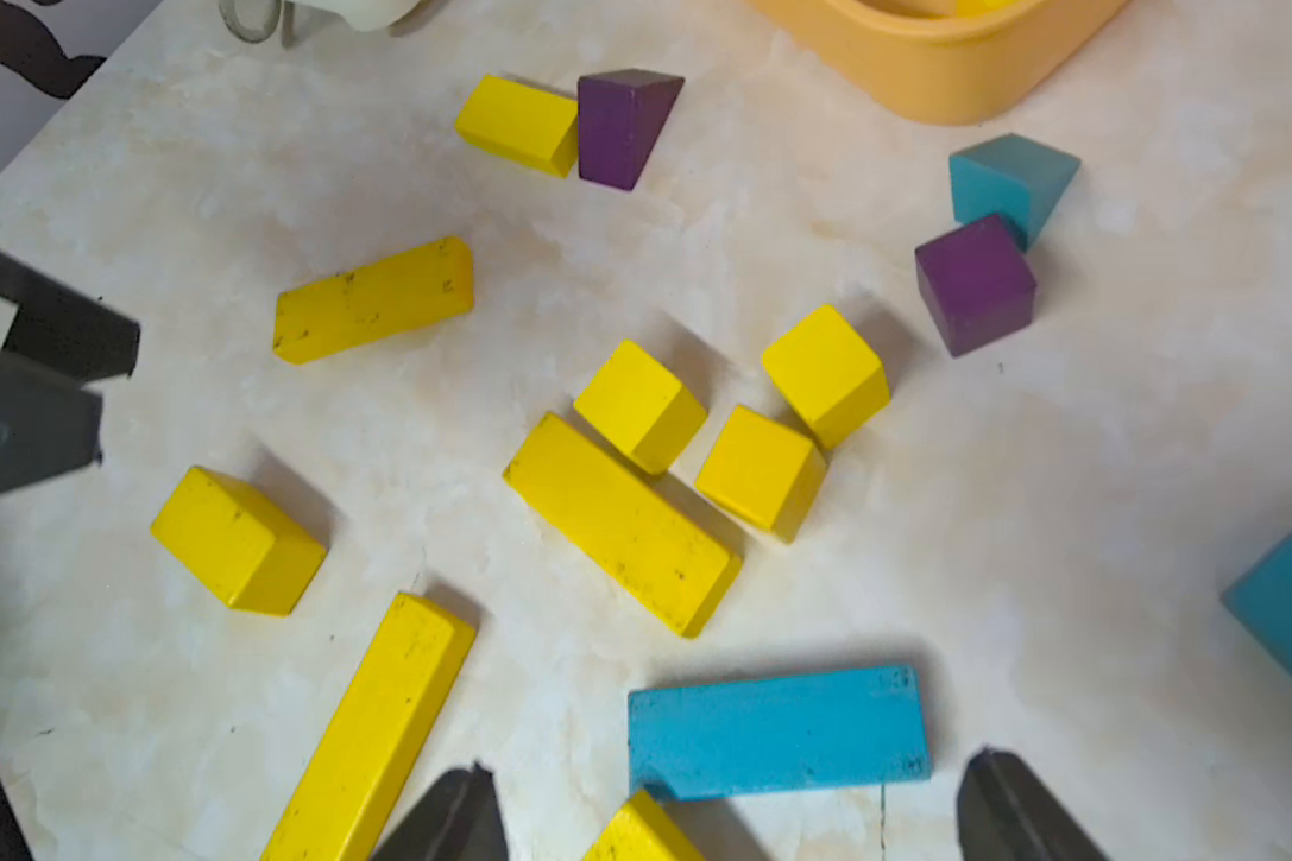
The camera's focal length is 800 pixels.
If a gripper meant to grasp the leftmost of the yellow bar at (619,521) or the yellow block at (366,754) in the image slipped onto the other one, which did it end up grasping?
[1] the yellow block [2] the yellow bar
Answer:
[2]
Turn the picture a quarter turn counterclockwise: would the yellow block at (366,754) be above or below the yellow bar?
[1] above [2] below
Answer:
[2]
